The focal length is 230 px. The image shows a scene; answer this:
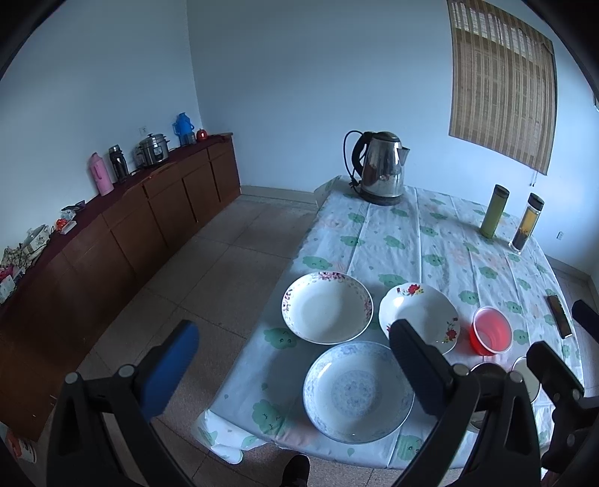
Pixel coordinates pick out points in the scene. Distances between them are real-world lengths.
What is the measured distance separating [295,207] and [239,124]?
1.10 meters

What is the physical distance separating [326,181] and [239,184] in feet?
3.46

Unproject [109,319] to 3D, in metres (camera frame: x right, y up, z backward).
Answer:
(-1.420, -0.487, -1.302)

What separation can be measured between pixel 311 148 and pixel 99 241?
77.66 inches

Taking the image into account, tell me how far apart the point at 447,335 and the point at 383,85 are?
74.71 inches

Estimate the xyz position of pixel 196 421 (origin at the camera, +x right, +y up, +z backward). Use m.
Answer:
(-0.182, -0.311, -0.320)

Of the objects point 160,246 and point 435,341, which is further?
point 160,246

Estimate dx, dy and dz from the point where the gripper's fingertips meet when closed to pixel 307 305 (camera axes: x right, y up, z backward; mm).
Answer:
(30, -64, -327)

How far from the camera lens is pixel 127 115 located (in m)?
1.35

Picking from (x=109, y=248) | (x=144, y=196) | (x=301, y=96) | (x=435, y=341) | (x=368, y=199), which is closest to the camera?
(x=435, y=341)

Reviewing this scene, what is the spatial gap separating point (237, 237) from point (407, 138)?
1752 millimetres

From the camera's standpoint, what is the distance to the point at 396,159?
654 millimetres

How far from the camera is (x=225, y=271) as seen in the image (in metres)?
1.73

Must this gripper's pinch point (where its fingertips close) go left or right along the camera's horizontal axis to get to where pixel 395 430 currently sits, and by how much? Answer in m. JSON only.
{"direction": "right", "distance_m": 0.144}

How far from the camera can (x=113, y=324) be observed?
1.33 meters

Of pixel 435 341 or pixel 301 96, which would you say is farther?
pixel 301 96

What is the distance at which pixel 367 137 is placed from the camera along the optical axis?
684mm

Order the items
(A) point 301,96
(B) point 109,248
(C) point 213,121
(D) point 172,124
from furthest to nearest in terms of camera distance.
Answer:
(C) point 213,121 → (D) point 172,124 → (A) point 301,96 → (B) point 109,248

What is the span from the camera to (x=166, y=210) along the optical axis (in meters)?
1.70

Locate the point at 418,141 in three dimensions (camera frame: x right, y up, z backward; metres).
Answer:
(1.066, 0.978, -1.560)

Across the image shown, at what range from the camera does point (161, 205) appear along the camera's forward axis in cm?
164.2

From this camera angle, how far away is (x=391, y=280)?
49.0 cm

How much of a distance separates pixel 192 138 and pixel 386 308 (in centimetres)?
240.7

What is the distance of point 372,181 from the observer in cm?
73.0

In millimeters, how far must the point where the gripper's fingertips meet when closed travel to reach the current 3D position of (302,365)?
276

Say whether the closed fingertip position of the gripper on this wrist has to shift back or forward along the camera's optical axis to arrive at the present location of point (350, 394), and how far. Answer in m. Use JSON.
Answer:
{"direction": "forward", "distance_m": 0.180}
